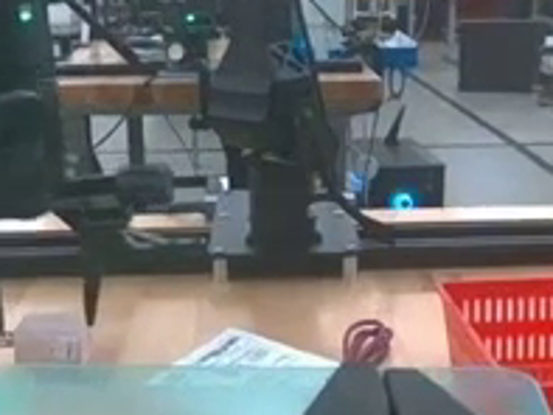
What's the z-distance of the surface at (512, 287) from the camera in centimeters? Round it.

59 centimeters.

distance from the surface at (512, 287) to the surface at (175, 379) in centimeters? Round it.

25 centimeters.

In this photo, does the surface at (273, 360) lie less than 70 centimeters from the point the shot was taken from?

Yep.

Tell me whether the surface at (220, 304) is closer to the camera than the surface at (175, 379).

Nope.

what is distance of the surface at (158, 374) to the camera
In centimeters, please. Round it.

44 centimeters.

Give me the range from the camera to the surface at (217, 312). In centimeters, please. Round it.

69 centimeters.

From the viewpoint of this shot, is the surface at (290, 141) under 130 centimeters away?

Yep.

Calculate the distance from the surface at (290, 141) to the surface at (217, 312). In centimeters, please. Round it.

15 centimeters.

